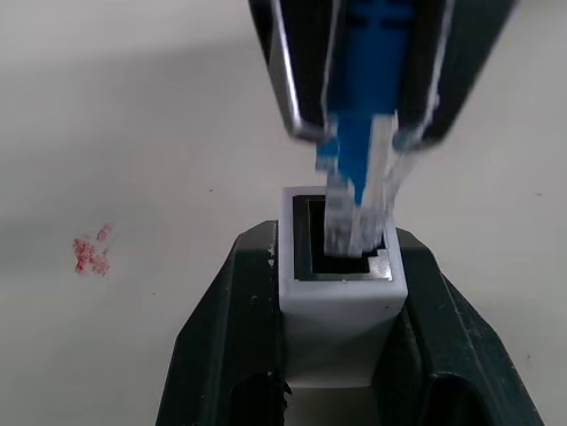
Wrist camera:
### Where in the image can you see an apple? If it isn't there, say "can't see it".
can't see it

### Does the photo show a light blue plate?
no

